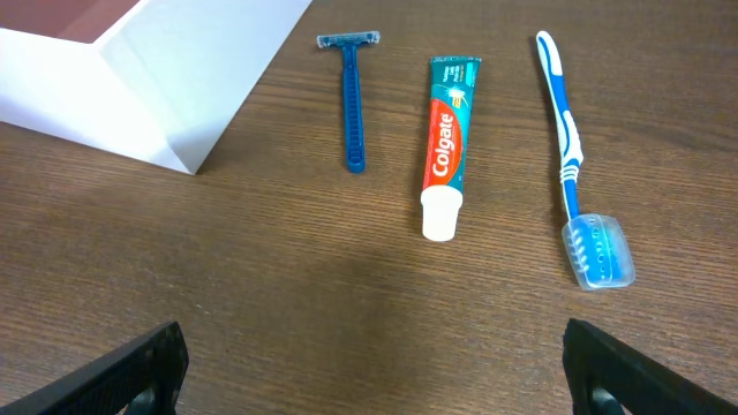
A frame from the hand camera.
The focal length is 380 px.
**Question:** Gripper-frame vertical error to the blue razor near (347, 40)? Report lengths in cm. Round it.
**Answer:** up 7

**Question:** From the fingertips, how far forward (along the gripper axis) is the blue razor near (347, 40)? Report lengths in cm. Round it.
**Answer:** 23

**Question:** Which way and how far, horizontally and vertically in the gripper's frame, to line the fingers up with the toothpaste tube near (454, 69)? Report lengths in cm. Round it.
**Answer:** right 6, up 5

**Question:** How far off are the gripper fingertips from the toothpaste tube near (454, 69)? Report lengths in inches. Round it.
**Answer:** 8

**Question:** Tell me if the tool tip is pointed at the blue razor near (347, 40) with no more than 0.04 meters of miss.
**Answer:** no

